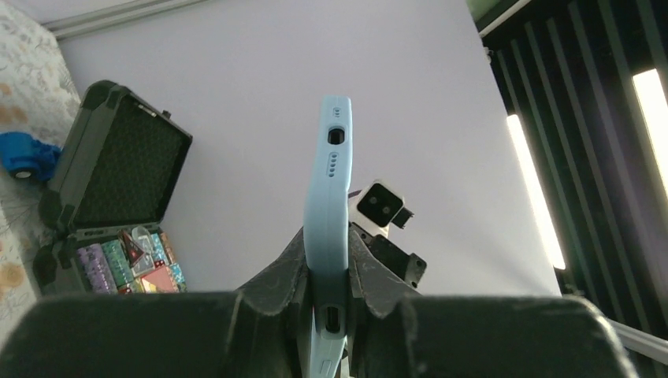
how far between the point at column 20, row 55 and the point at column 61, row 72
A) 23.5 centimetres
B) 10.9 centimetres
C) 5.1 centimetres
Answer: B) 10.9 centimetres
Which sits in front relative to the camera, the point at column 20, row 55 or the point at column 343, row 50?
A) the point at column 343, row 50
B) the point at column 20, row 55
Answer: B) the point at column 20, row 55
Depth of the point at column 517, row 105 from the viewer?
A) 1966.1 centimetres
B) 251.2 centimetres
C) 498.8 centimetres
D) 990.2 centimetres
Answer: B) 251.2 centimetres
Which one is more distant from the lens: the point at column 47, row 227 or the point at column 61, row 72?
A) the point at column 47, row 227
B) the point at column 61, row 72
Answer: B) the point at column 61, row 72
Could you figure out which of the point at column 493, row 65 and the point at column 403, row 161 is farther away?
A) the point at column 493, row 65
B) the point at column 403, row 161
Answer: A) the point at column 493, row 65
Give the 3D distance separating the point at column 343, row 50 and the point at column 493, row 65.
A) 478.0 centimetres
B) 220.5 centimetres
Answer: B) 220.5 centimetres
